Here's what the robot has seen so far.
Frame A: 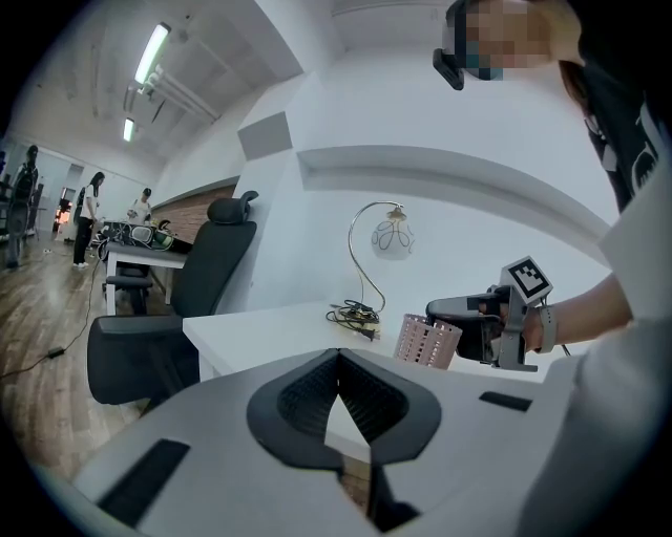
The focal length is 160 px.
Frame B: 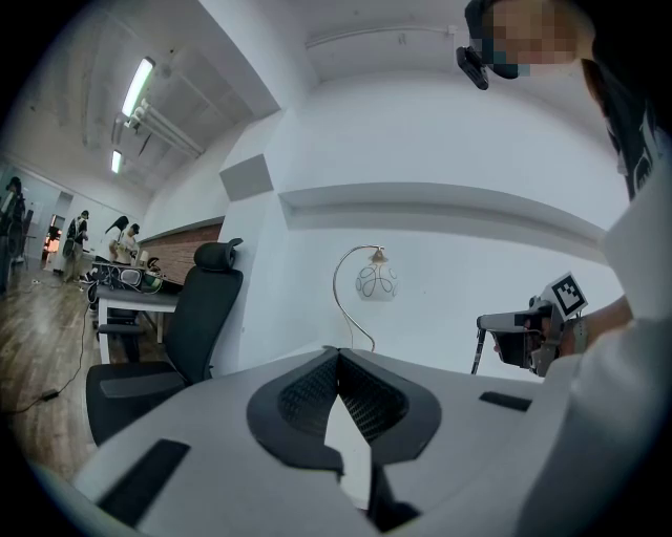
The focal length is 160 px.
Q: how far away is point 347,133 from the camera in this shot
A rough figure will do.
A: 78 cm
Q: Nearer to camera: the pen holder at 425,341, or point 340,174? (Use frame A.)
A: The pen holder at 425,341
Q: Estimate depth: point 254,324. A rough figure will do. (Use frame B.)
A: 73 cm
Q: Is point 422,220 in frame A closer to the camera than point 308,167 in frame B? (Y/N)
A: Y
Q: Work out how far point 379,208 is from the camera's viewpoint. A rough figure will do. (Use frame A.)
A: 73 cm
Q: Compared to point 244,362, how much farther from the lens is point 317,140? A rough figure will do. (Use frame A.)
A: 53 cm
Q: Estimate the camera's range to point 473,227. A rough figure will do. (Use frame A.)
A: 57 cm
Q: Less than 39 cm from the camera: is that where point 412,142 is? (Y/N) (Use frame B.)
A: N
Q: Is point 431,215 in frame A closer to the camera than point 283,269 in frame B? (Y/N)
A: Y
